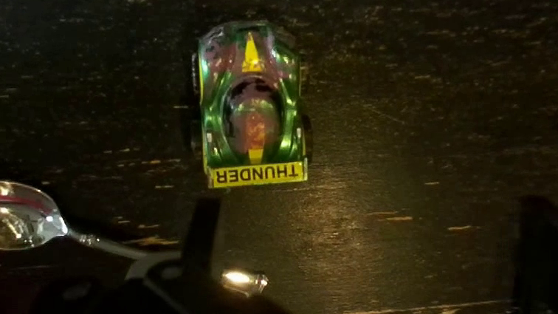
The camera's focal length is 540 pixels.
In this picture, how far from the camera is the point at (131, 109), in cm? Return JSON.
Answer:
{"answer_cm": 29.9}
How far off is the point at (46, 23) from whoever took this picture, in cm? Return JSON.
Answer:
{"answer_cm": 27.9}
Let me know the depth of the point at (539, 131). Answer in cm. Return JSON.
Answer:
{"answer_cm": 33.3}
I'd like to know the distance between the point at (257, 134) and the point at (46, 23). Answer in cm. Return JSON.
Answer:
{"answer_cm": 12.6}
